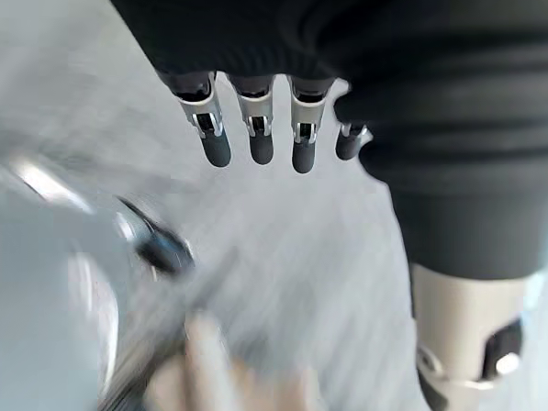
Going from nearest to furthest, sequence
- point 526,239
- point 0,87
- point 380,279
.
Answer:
point 526,239, point 0,87, point 380,279

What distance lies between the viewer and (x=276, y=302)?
611mm

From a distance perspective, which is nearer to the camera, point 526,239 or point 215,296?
point 526,239

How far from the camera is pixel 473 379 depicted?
7.8 cm

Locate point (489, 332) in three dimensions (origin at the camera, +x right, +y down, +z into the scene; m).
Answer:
(0.057, 0.033, 0.070)

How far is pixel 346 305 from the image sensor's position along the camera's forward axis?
2.183ft

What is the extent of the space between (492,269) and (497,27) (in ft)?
0.162

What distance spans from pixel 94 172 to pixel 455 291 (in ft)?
1.940

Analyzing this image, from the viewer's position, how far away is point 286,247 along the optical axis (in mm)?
633

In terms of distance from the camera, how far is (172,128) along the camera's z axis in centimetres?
57.5

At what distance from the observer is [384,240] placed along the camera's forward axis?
0.726 metres

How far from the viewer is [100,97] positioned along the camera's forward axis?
0.538 m

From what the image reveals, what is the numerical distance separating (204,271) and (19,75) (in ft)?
1.549

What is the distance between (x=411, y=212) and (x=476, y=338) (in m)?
0.039

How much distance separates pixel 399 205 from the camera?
7.2cm

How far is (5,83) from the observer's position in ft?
1.617

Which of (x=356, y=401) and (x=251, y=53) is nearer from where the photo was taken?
(x=251, y=53)

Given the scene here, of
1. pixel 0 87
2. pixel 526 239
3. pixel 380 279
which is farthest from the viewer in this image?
pixel 380 279

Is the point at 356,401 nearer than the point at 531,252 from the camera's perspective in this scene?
No

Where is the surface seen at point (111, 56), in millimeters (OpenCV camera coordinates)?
(-308, -283, 549)

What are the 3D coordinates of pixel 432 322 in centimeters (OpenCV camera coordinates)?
(4.6, 3.4, 7.8)

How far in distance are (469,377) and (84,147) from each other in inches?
24.27

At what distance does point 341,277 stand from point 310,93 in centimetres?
59.8
